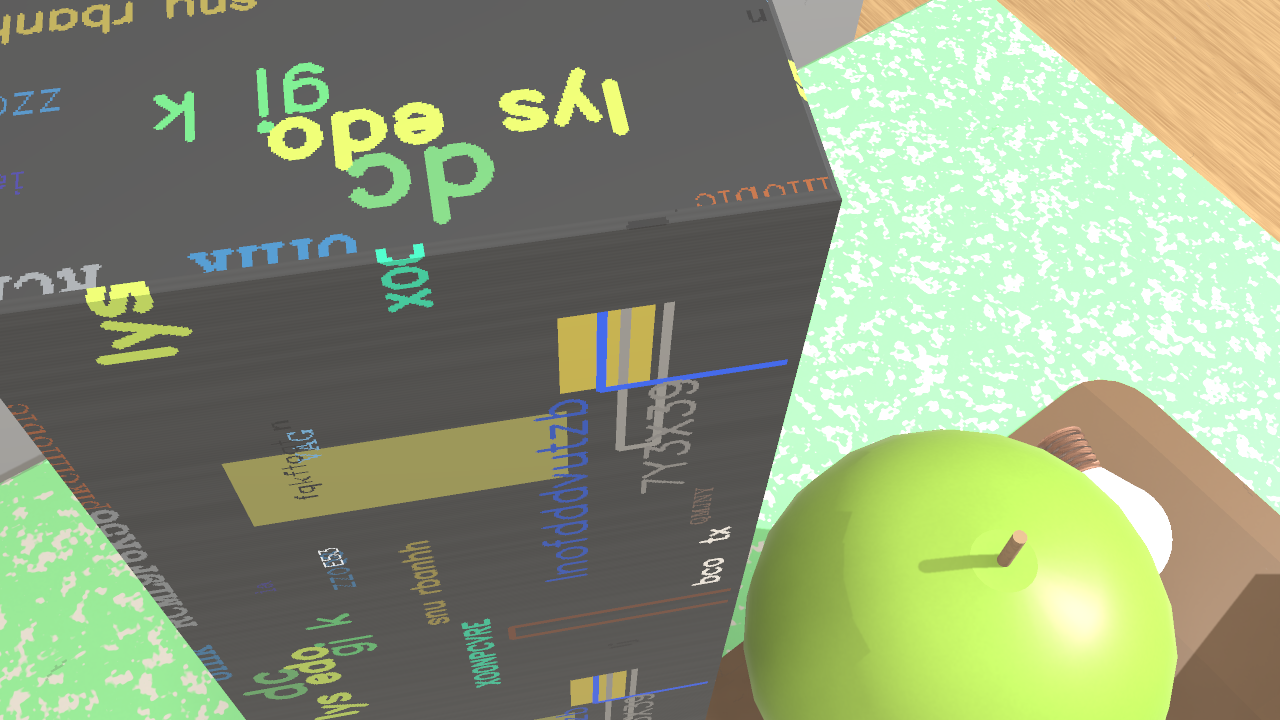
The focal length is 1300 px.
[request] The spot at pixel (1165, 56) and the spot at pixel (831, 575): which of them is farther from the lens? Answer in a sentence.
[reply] As for the spot at pixel (1165, 56) and the spot at pixel (831, 575), the farther away is the spot at pixel (1165, 56).
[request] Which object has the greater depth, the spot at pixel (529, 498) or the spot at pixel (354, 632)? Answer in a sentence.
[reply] Of the spot at pixel (529, 498) and the spot at pixel (354, 632), the one farther from the camera is the spot at pixel (354, 632).
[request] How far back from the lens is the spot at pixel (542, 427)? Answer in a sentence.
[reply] The distance from the camera to the spot at pixel (542, 427) comes out to 13.7 centimeters.
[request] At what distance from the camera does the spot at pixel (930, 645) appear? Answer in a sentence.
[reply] The depth of the spot at pixel (930, 645) is 22.5 centimeters.
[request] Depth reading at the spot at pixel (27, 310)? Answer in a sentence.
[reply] The camera sees the spot at pixel (27, 310) at a depth of 10.5 centimeters.
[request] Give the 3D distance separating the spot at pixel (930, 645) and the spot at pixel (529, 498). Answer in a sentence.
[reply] From the spot at pixel (930, 645) to the spot at pixel (529, 498) it is 10.3 centimeters.
